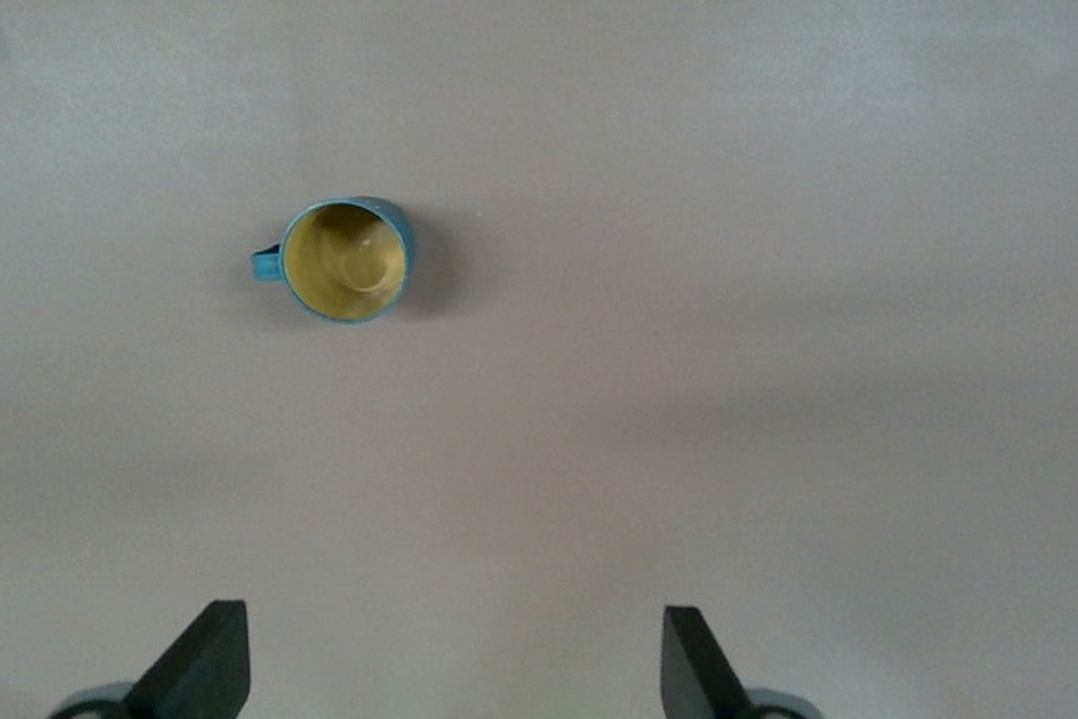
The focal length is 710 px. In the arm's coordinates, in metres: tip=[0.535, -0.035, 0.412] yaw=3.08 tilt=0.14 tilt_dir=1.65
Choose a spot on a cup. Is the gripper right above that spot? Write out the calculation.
Cup: at (343, 260)
Going straight down, the gripper lands at: (477, 309)
Offset right in the image ≈ -0.103 m
Offset up in the image ≈ 0.042 m
Image right, in the arm's axes = (cos(yaw), sin(yaw)) = (cos(3.08), sin(3.08)) = (-0.998, 0.062)
Image up, in the arm's axes = (-sin(yaw), cos(yaw)) = (-0.062, -0.998)
Move = offset right * image right + offset up * image up = -0.103 * (-0.998, 0.062) + 0.042 * (-0.062, -0.998) = (0.100, -0.048) m
Goal = tip + move = (0.535, -0.035) + (0.100, -0.048) = (0.635, -0.083) m
Distance to move = sqrt(0.100^2 + (-0.048)^2) = 0.111 m
Lined up (within 0.02 m)? 0.111 >= 0.02, so no
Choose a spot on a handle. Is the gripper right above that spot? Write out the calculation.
Handle: at (267, 261)
Going straight down, the gripper lands at: (477, 309)
Offset right in the image ≈ -0.137 m
Offset up in the image ≈ 0.050 m
Image right, in the arm's axes = (cos(yaw), sin(yaw)) = (cos(3.08), sin(3.08)) = (-0.998, 0.062)
Image up, in the arm's axes = (-sin(yaw), cos(yaw)) = (-0.062, -0.998)
Move = offset right * image right + offset up * image up = -0.137 * (-0.998, 0.062) + 0.050 * (-0.062, -0.998) = (0.134, -0.058) m
Goal = tip + move = (0.535, -0.035) + (0.134, -0.058) = (0.669, -0.093) m
Distance to move = sqrt(0.134^2 + (-0.058)^2) = 0.146 m
Lined up (within 0.02 m)? 0.146 >= 0.02, so no
